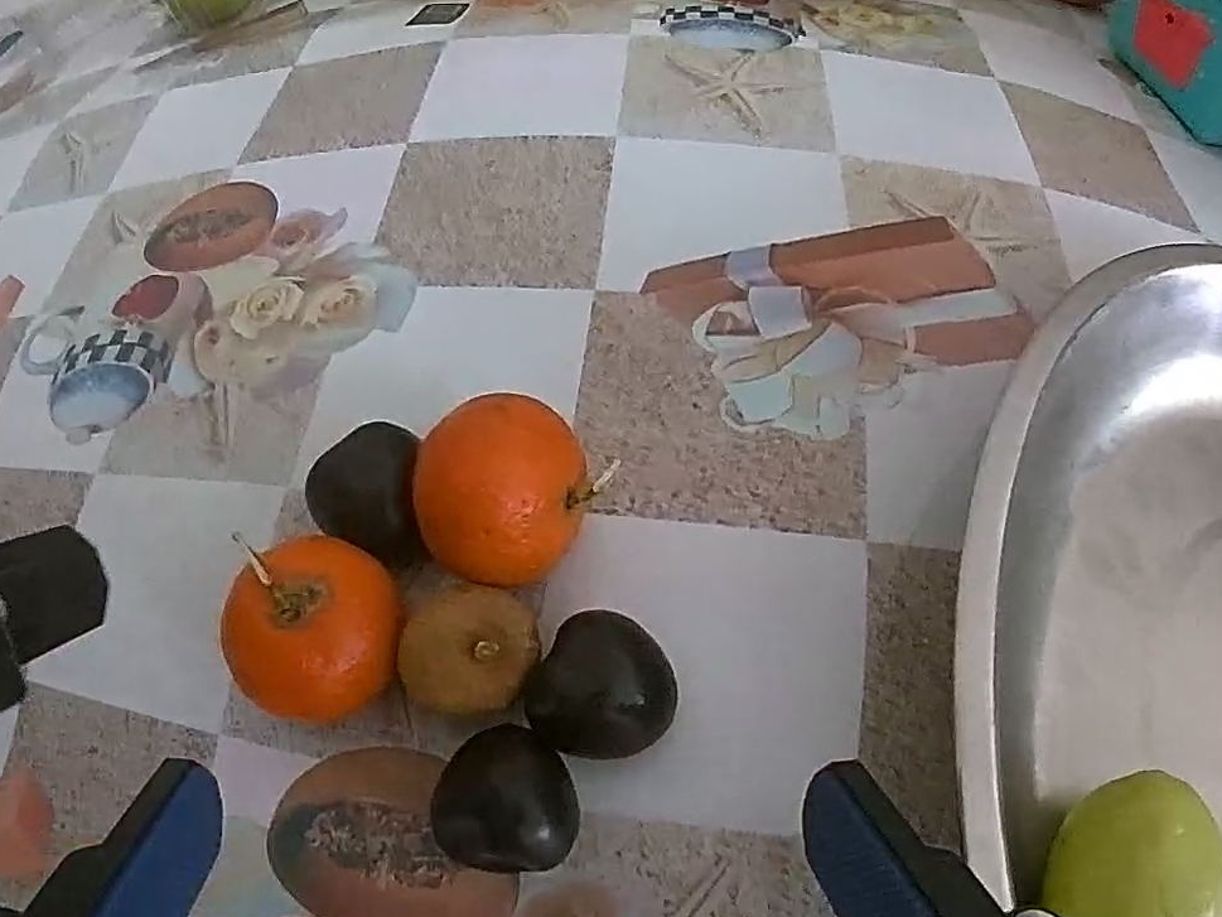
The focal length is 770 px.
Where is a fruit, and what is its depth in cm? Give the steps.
Location: (460, 623)
Opposite edges: (398, 638), (535, 659)
Size in pixels = √((535 - 398)² + (659 - 638)²) = 139 px
Real size ≈ 2.5 cm
Distance from the camera = focal length × real size / size in pixels = 770 × 2.5 / 139 = 13.8 cm
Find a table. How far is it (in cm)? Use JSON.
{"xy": [511, 194], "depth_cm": 20.2}
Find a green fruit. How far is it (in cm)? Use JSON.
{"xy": [1135, 882], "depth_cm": 8.5}
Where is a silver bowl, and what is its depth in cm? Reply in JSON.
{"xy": [1078, 447], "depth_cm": 13.5}
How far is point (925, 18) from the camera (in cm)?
21.1
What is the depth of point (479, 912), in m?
0.136
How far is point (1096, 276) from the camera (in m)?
0.124
